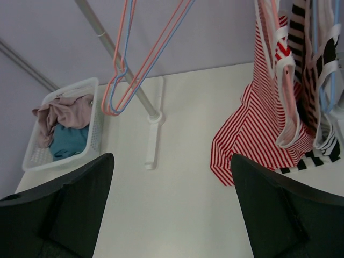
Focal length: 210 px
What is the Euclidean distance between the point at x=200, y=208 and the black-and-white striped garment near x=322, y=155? 12.7 inches
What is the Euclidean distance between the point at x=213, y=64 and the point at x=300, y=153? 17.5 inches
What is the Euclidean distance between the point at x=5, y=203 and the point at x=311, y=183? 22.5 inches
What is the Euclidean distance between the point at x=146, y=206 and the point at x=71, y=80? 26.8 inches
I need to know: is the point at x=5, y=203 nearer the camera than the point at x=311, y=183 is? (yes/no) Yes
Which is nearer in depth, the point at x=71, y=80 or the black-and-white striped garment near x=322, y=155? The black-and-white striped garment near x=322, y=155
